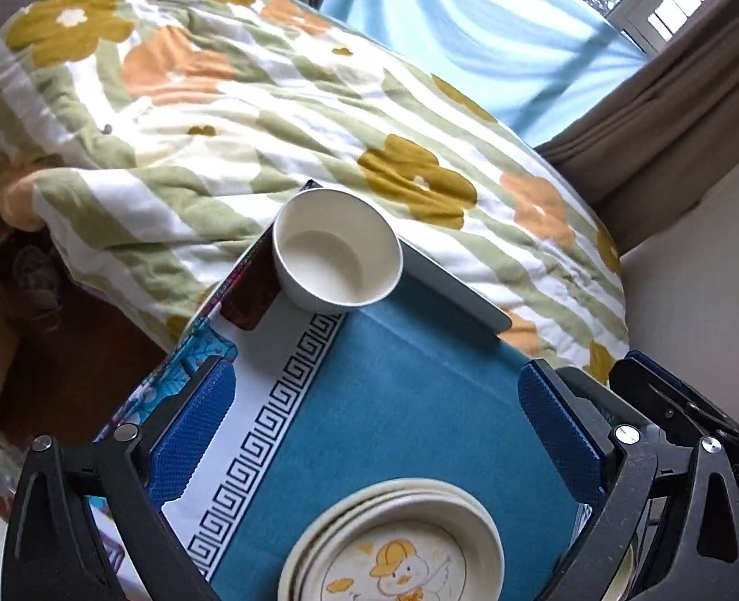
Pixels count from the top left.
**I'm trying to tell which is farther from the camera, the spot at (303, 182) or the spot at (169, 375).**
spot at (303, 182)

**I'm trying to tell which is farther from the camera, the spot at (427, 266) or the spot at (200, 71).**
spot at (200, 71)

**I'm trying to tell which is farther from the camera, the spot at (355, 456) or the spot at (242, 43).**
spot at (242, 43)

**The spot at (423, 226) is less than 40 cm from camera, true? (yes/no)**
No.

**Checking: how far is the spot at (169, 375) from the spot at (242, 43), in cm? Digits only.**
79.4

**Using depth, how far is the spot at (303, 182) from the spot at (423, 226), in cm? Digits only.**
23.8

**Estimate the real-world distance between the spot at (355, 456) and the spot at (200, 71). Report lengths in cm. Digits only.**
78.7

